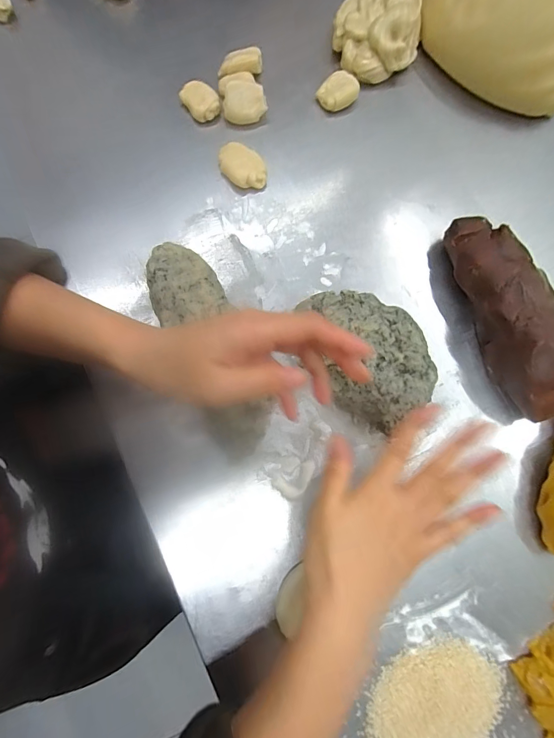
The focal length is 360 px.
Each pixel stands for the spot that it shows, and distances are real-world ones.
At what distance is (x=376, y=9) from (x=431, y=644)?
2.125 feet

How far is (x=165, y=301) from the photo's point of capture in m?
0.324

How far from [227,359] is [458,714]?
1.100 feet

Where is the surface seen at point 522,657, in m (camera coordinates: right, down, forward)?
(0.200, 0.237, 0.305)

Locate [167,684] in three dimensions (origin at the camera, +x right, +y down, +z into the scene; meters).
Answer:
(-0.113, 0.325, 0.361)

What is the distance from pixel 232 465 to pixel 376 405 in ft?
0.460

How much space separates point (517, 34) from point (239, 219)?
0.336 metres

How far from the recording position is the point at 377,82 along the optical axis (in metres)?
0.431

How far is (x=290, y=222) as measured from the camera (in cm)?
38.2

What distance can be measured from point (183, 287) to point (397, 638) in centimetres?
35.1

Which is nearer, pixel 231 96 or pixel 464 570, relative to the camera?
pixel 464 570

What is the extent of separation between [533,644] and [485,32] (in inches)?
22.99

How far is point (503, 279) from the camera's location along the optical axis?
1.093ft

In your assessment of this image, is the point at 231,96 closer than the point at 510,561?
No

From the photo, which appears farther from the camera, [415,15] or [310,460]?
[415,15]

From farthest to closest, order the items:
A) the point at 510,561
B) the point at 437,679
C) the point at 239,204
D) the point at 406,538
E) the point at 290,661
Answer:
the point at 239,204 > the point at 510,561 > the point at 437,679 > the point at 406,538 > the point at 290,661

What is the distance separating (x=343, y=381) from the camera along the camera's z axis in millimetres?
326

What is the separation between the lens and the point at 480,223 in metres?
0.356

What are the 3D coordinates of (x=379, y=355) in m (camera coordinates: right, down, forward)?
(0.088, -0.012, 0.318)

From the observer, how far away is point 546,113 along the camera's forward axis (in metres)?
0.424

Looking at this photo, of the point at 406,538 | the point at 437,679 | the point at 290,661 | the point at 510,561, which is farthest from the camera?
the point at 510,561

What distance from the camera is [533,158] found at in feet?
1.367

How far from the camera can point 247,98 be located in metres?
0.390
